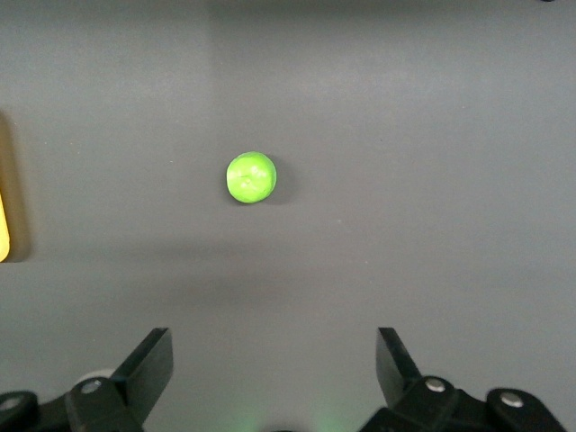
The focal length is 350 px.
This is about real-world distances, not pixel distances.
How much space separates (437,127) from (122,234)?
54.9cm

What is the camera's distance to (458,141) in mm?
552

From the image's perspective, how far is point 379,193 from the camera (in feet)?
1.874

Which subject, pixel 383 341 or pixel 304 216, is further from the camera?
pixel 304 216

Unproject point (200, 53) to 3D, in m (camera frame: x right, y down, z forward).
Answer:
(-0.138, -0.251, 0.530)

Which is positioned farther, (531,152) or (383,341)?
(531,152)

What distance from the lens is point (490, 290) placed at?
23.79 inches

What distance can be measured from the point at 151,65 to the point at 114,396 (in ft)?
1.783

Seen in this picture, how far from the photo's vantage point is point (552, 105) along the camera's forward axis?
538mm

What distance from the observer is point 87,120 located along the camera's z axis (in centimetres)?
55.3

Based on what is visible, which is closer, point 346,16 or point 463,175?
point 346,16

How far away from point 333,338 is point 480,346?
0.268 metres

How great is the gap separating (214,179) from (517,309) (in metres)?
0.574

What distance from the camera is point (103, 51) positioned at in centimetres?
53.1

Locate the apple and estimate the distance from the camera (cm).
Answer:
(250, 176), 50.0 cm

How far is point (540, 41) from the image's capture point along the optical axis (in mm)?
519

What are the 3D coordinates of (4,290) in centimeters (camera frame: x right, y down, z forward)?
(-51.1, 13.1, 61.8)

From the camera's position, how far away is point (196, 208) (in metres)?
0.581
